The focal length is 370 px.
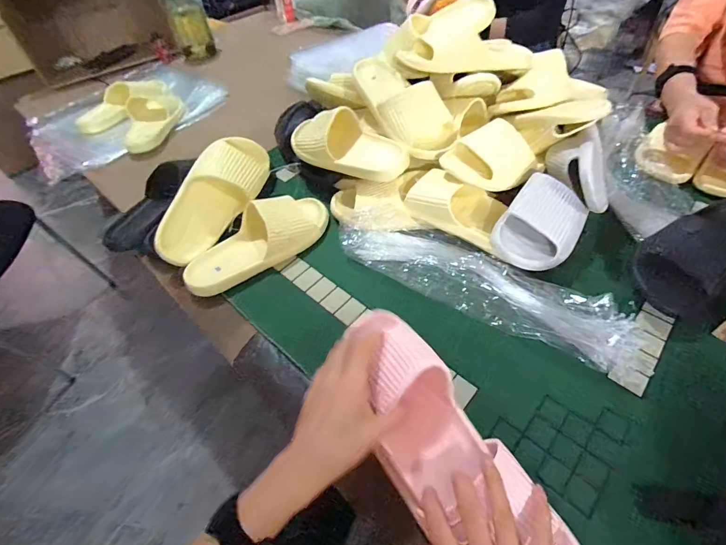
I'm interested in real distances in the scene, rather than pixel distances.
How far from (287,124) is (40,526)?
110.5 cm

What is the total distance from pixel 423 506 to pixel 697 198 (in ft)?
2.285

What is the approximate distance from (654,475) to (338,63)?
117.6 centimetres

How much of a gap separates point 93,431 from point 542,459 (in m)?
1.226

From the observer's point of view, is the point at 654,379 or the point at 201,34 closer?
the point at 654,379

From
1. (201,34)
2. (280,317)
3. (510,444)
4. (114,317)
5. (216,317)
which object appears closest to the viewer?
(510,444)

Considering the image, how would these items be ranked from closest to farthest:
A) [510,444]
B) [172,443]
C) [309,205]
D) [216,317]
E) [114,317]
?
[510,444], [216,317], [309,205], [172,443], [114,317]

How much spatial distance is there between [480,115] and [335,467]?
0.628 metres

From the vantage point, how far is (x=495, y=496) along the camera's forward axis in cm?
31.4

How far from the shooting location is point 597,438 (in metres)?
0.398

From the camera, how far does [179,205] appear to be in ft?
1.920

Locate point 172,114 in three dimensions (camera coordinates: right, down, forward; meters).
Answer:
(-0.463, -0.390, 0.926)

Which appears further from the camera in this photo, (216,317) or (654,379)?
(216,317)

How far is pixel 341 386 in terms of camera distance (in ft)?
1.160

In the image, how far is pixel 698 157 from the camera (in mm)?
600

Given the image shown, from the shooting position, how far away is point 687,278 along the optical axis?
46.8cm

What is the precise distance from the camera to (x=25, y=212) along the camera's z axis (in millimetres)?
1103

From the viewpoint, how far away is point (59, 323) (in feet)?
4.260

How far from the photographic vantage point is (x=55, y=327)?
1.305 m

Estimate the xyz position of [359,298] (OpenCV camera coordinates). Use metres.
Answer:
(-0.003, 0.037, 0.549)

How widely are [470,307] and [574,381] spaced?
0.503 feet

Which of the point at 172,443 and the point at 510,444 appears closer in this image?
the point at 510,444

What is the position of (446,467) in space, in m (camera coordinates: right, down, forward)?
(0.083, 0.190, 0.361)
